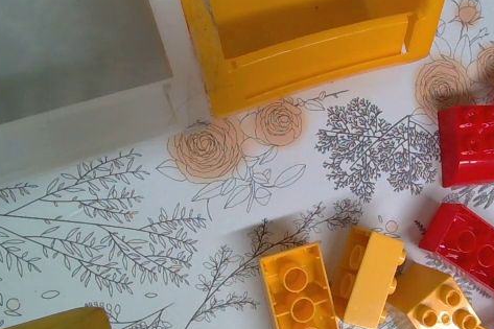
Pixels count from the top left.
The orange-yellow bin at column 302, row 53 is where the white bin at column 72, row 126 has to end up. Which way does it move, left or right?
right
Using the white bin at column 72, row 126 as the origin, is the orange-yellow bin at column 302, row 53 up or down along the image's vertical axis?
up
Using the orange-yellow bricks as the anchor, say whether the white bin at column 72, row 126 is right or left of it in the image.
left
Ignoring horizontal offset, is the orange-yellow bricks down or up from the white bin at column 72, row 126 in the frame?
down
